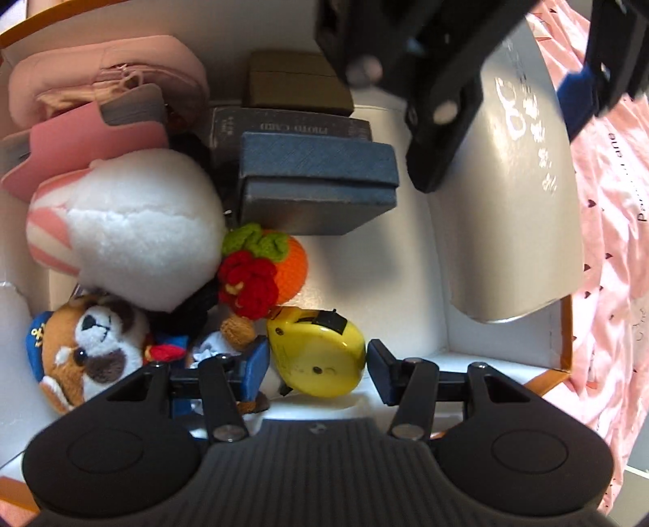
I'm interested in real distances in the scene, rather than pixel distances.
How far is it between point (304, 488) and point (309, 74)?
182 mm

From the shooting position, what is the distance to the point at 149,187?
0.381 feet

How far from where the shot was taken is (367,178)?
0.13 meters

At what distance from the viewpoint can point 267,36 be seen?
0.428ft

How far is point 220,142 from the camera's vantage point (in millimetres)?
133

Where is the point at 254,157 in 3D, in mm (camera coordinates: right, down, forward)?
(-27, -46, 116)

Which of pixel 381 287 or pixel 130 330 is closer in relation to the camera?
pixel 130 330

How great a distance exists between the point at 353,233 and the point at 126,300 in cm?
14.8

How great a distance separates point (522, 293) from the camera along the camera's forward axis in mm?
85

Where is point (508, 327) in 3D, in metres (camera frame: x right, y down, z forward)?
(0.117, 0.035, 0.160)

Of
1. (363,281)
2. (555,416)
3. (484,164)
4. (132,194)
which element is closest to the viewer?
(555,416)

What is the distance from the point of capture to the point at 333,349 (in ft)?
0.42

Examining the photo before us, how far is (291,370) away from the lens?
0.458 feet

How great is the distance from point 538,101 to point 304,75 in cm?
12.5

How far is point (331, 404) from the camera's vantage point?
0.15 meters

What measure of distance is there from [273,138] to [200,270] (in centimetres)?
6.9

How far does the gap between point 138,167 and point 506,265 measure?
0.15 meters

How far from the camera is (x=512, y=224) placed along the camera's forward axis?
0.08m

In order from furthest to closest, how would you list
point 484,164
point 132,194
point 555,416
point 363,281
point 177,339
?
point 363,281, point 177,339, point 132,194, point 484,164, point 555,416

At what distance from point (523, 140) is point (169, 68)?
0.510ft

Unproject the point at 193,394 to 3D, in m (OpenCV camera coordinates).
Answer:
(-0.039, 0.039, 0.083)

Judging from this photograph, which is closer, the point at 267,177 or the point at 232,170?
the point at 267,177
